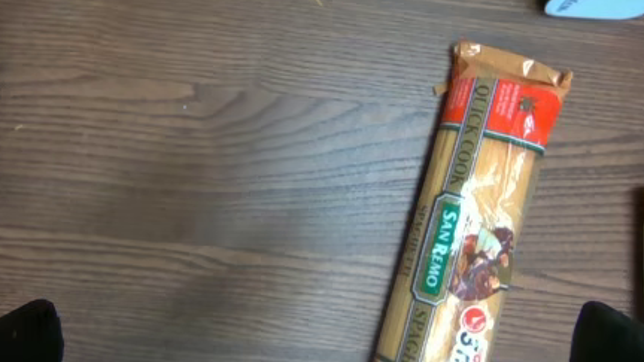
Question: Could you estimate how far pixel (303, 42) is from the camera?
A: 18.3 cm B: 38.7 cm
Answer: B

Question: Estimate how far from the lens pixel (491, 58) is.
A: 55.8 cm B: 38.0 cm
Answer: B

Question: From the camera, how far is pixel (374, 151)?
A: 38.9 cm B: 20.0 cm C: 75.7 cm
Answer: A

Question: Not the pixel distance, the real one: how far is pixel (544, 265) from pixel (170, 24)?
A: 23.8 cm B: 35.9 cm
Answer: B

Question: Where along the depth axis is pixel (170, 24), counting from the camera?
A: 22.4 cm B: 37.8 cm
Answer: B

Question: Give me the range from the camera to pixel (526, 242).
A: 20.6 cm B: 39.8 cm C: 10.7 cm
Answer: B

